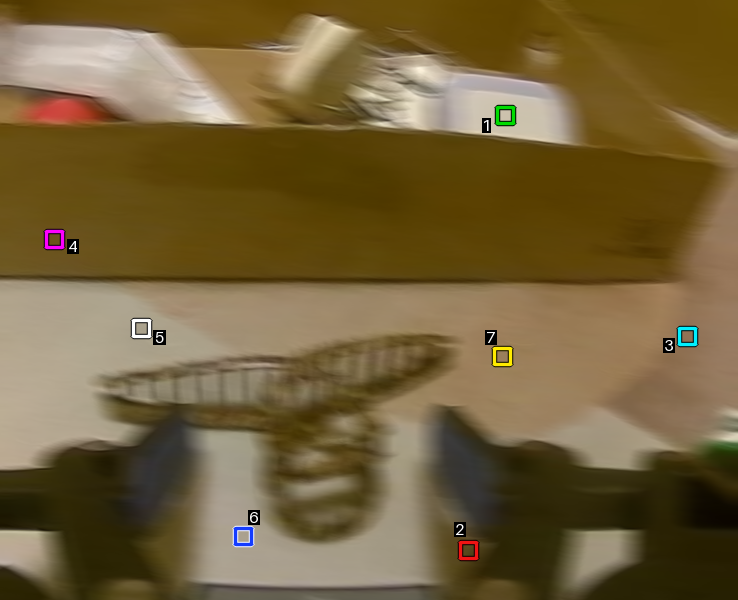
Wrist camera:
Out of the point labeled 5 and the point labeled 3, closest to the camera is the point labeled 5.
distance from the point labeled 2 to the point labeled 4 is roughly one hundred sixty-two millimetres
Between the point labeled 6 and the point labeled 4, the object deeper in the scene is the point labeled 4.
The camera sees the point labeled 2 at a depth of one hundred sixty-three millimetres.
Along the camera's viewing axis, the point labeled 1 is two hundred forty-seven millimetres out.
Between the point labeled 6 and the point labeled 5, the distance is eighty millimetres.
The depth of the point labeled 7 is two hundred nineteen millimetres.
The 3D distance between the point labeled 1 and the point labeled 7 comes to one hundred millimetres.
